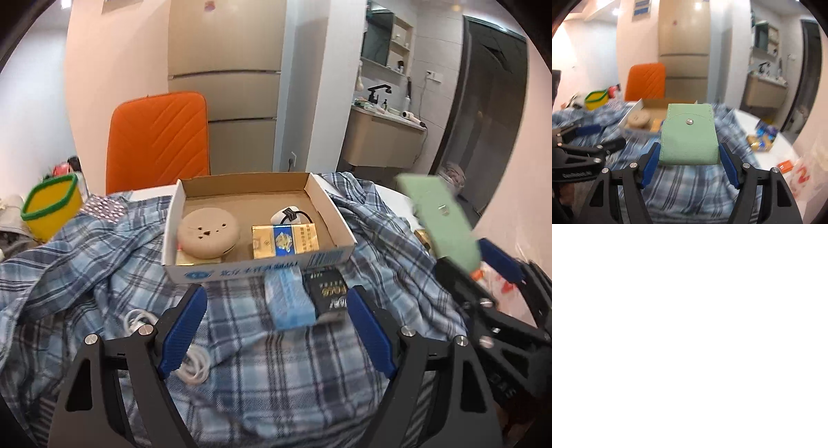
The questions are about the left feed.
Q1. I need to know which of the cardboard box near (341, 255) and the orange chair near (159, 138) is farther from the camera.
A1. The orange chair

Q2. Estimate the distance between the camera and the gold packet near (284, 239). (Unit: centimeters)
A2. 27.2 centimeters

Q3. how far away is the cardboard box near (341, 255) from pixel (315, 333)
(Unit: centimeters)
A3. 10.9 centimeters

